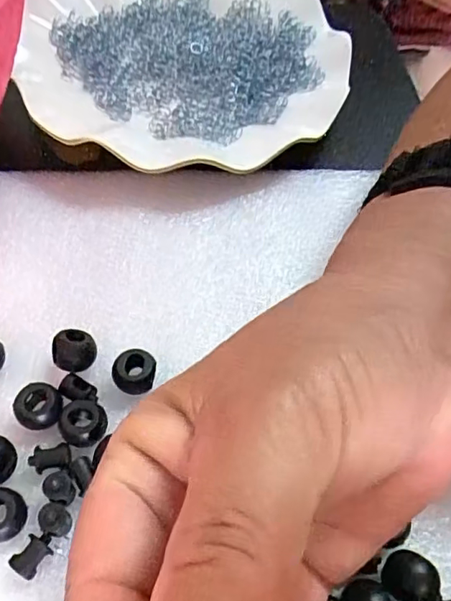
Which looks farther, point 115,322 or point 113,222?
point 113,222

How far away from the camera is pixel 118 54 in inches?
12.13

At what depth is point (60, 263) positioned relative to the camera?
241mm

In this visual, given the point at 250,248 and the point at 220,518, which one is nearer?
the point at 220,518

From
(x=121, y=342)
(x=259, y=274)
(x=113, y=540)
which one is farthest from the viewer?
(x=259, y=274)

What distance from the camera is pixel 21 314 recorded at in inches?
8.80

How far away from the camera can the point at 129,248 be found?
24.6 centimetres

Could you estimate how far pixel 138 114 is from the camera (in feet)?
0.959

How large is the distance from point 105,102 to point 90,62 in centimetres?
2.8

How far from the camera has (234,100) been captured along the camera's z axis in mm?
301

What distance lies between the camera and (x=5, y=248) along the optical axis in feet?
0.793

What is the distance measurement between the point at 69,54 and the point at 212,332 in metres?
0.178

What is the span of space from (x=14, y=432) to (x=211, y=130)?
182mm

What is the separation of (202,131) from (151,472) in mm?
214

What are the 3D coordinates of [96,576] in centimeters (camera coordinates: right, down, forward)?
(-2.6, 5.5, 9.8)

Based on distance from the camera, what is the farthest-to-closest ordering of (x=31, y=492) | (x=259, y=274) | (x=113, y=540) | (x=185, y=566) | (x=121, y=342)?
(x=259, y=274) > (x=121, y=342) > (x=31, y=492) > (x=113, y=540) > (x=185, y=566)

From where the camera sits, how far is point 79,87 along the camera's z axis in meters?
0.294

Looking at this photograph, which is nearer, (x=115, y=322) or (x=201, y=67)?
(x=115, y=322)

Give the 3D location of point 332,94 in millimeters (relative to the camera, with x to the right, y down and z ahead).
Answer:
(56, -108, 304)

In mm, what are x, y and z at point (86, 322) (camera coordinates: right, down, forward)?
(-60, 10, 224)

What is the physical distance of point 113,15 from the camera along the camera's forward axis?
323mm

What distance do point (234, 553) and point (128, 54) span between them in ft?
0.963

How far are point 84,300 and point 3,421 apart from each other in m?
0.063
